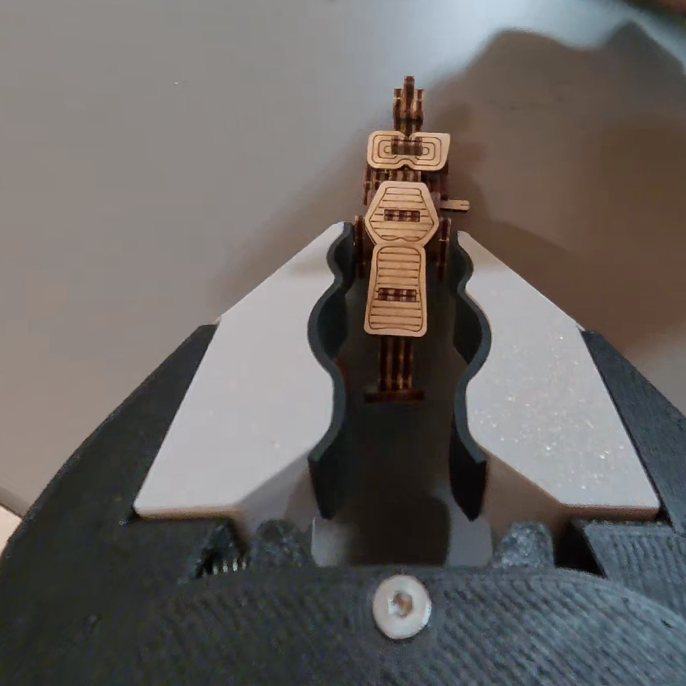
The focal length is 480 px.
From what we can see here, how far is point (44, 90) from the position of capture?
0.534 ft

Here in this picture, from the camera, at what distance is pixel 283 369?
0.289ft

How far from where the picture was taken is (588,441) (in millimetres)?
70

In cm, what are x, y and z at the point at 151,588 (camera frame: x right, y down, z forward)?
(-2.0, 2.7, 6.3)

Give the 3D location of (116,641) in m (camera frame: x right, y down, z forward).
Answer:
(-0.021, 0.028, 0.056)

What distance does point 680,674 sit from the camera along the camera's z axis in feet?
0.151

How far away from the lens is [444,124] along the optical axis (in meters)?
0.167

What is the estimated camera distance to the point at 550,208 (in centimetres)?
16.4

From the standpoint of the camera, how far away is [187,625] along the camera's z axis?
5.6cm

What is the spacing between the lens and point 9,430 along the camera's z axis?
0.148 metres

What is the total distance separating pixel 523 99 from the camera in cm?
17.1

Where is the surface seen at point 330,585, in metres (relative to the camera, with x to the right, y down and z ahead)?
(0.000, 0.025, 0.057)
